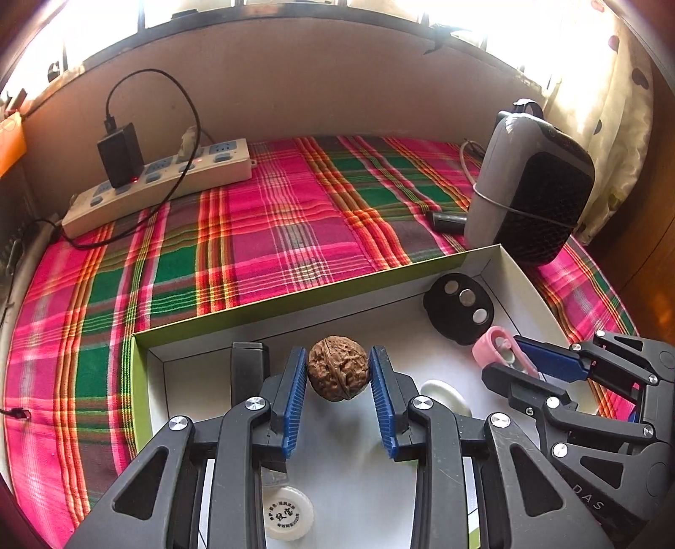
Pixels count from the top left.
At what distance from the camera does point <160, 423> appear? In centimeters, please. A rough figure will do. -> 9 centimeters
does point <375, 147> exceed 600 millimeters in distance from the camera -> no
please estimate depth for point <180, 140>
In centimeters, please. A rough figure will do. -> 27 centimeters
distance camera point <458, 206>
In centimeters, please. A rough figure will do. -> 26 centimeters
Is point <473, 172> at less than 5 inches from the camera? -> no
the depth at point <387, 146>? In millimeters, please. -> 346 millimeters
